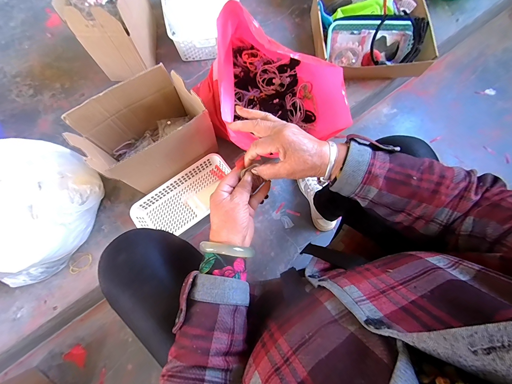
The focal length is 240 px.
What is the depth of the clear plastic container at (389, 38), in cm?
68.9
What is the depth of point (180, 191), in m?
0.601
